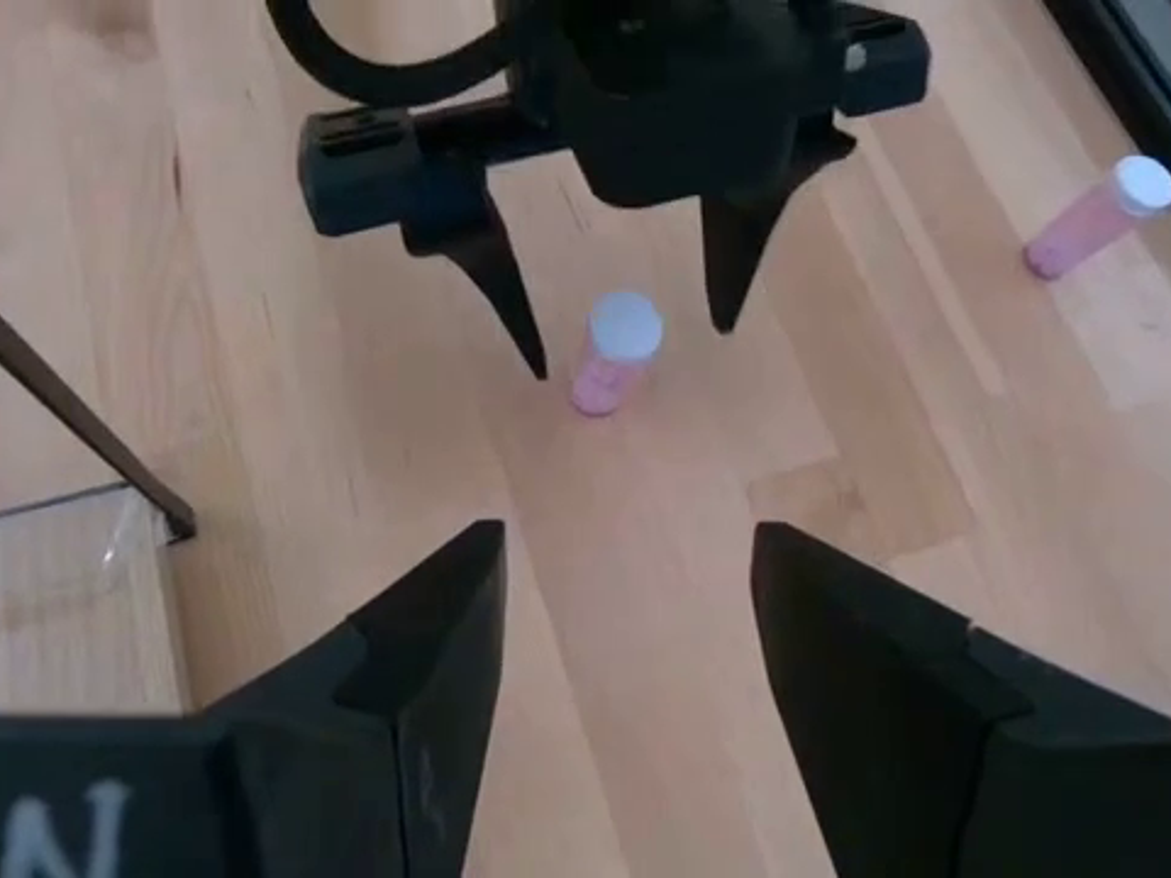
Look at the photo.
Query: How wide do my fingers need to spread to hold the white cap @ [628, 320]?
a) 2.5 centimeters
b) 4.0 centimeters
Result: a
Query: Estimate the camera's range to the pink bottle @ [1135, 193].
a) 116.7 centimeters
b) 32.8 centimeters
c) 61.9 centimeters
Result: b
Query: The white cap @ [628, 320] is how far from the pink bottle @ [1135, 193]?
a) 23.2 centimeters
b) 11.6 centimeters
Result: a
